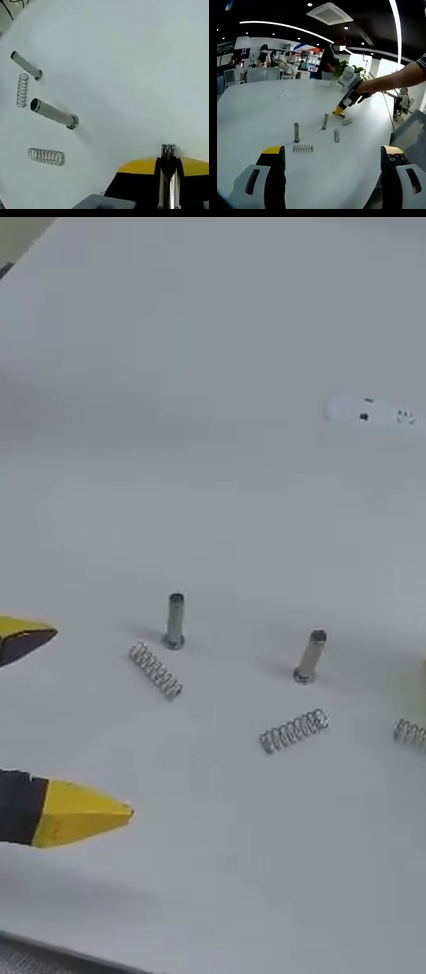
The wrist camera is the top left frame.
What distance is point <109, 183> from the camera at? No need to be exact. 0.14m
What distance is point <89, 80> from the camera at? No need to be exact. 0.20m
What distance is the held pin @ <169, 185> from the camera at? No need to be exact. 0.11m
What distance is point <197, 95> from the camera at? No need to be exact. 0.14m
What distance is point <148, 12> from the camera at? No need to be exact. 0.21m
